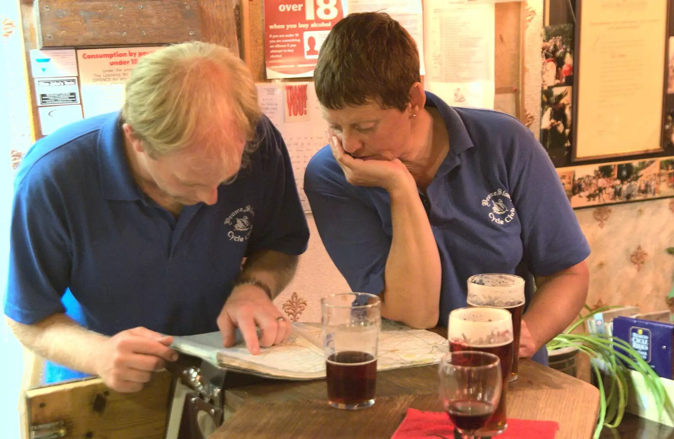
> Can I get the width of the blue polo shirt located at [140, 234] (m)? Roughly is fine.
0.5 m
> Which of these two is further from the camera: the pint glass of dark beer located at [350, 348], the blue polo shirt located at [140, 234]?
The blue polo shirt
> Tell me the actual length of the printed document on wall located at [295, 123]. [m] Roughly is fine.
0.3 m
